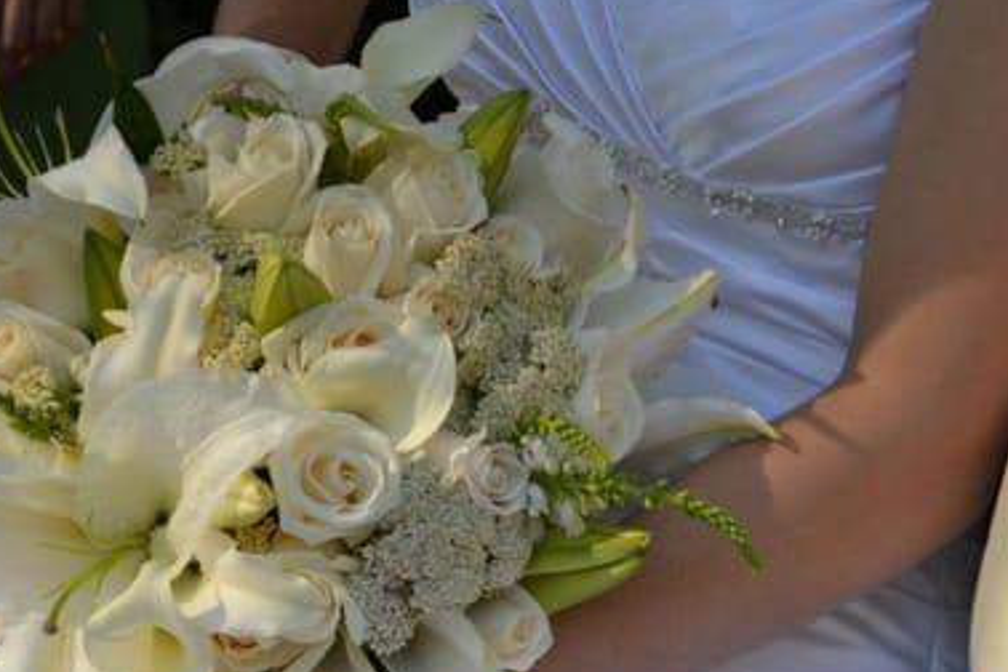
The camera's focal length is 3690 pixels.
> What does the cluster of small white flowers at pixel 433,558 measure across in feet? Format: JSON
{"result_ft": 0.2}
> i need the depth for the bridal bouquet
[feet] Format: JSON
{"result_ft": 4.3}
